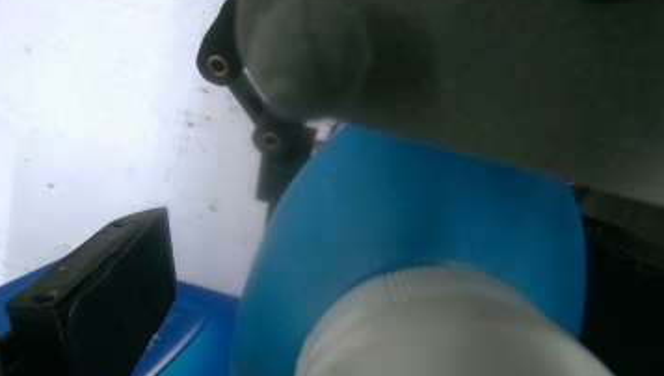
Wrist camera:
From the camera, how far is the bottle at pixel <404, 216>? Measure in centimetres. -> ~7.5 centimetres
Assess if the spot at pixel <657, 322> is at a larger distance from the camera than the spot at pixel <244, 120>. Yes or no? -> no
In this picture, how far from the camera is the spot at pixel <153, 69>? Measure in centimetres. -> ~34.2 centimetres
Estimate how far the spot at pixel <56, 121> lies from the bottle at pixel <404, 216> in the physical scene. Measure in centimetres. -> ~38.7 centimetres
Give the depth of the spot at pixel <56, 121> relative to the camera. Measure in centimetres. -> ~35.3 centimetres
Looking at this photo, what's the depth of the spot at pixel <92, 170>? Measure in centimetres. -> ~36.0 centimetres
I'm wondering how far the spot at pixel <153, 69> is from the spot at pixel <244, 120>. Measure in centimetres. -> ~8.9 centimetres
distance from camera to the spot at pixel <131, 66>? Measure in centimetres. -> ~34.2 centimetres
